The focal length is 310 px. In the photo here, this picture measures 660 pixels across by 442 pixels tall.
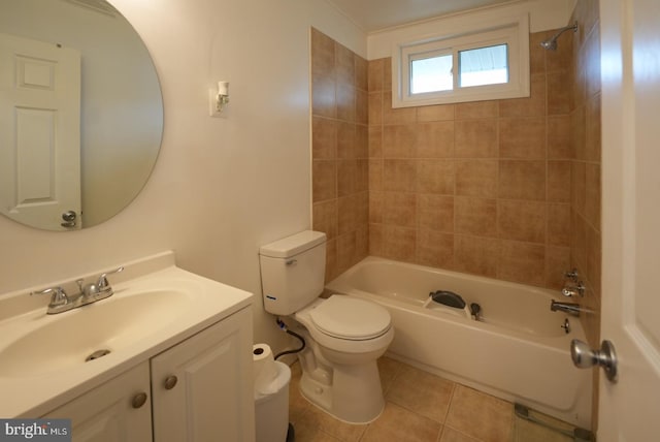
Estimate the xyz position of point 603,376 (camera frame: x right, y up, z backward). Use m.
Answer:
(0.53, -0.30, -0.61)

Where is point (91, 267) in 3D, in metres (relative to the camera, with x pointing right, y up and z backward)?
(-0.84, -0.16, -1.10)

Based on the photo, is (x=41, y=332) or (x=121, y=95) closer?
(x=41, y=332)

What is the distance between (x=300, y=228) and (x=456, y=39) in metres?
1.90

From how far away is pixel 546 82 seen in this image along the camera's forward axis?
2.11 m

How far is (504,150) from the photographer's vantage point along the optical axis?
2.29 meters

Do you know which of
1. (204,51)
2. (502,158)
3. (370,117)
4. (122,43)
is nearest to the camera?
(122,43)

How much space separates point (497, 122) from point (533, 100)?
0.25 meters

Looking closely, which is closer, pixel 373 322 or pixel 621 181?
pixel 621 181

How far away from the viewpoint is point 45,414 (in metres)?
0.60

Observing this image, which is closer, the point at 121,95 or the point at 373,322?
the point at 121,95

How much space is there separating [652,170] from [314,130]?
1.83 m

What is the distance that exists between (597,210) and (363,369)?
130cm

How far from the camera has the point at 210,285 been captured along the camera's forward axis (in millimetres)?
1112

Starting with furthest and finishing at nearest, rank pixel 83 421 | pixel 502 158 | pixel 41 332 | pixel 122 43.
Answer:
pixel 502 158 → pixel 122 43 → pixel 41 332 → pixel 83 421

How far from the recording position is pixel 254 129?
167 cm

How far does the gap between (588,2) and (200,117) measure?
6.40 feet

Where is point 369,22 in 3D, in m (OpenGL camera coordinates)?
(0.31, 1.57, -2.49)

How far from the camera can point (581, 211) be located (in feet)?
5.67

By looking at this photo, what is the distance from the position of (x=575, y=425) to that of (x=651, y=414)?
5.18 ft

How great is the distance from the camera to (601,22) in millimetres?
664

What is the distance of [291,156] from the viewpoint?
195 centimetres

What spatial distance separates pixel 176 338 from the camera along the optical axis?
2.67ft
